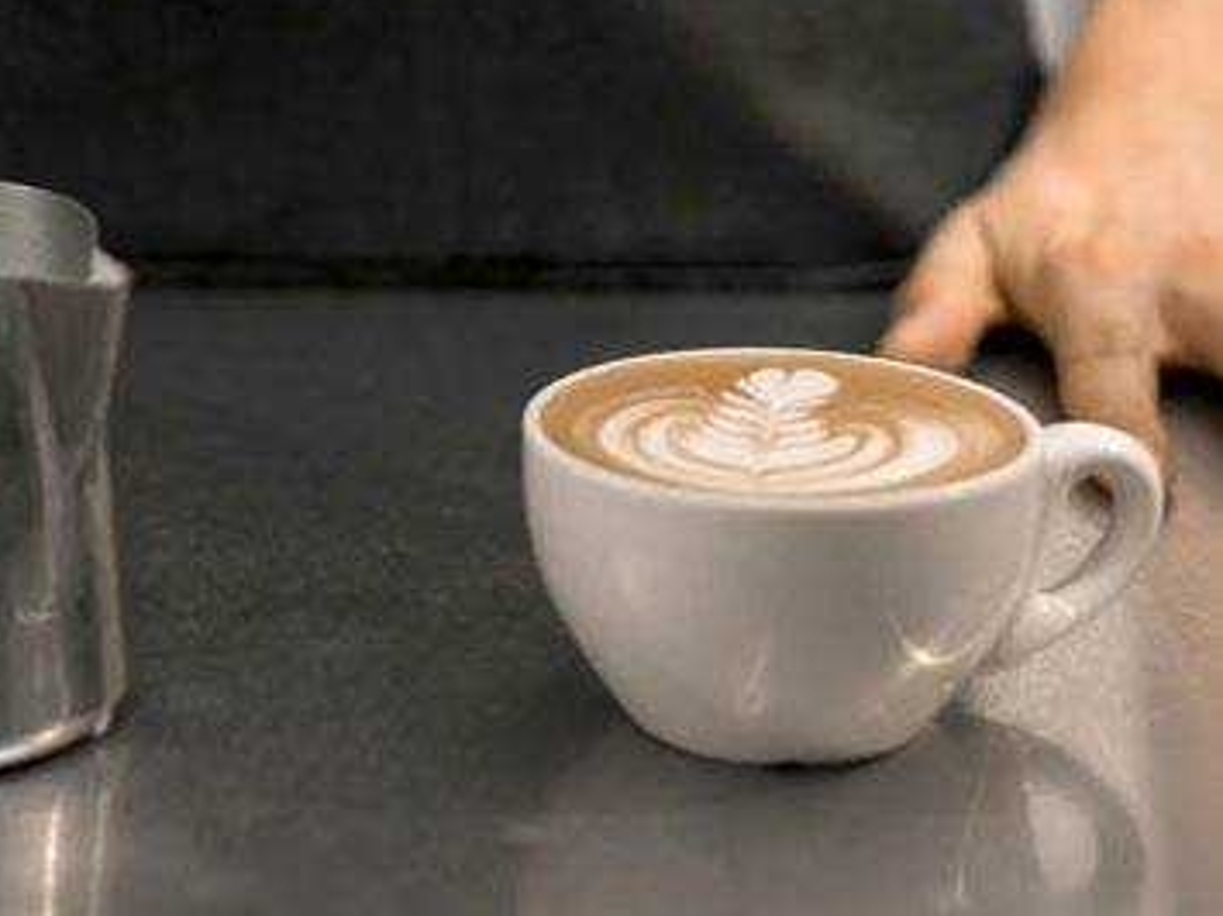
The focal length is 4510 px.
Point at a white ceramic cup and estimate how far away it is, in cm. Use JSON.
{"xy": [821, 583], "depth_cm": 87.1}
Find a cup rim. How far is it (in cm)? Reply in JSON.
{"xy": [766, 497], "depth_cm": 87.2}
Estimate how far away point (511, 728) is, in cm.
93.0
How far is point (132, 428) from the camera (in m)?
1.12
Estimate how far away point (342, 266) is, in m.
1.26
